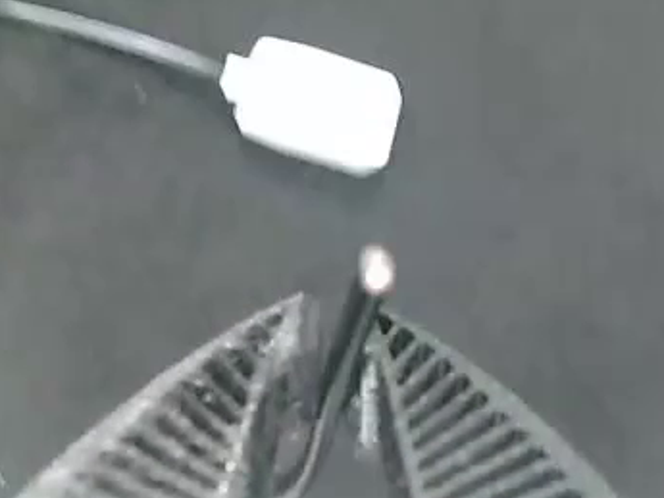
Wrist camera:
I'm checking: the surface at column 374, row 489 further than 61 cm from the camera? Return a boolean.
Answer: False
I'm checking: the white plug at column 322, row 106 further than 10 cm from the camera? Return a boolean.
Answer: True
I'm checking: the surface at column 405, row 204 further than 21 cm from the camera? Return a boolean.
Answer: True
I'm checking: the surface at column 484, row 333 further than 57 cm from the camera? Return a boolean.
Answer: False
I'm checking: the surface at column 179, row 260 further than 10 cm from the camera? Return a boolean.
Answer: True
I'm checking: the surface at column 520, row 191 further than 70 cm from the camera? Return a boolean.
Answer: False
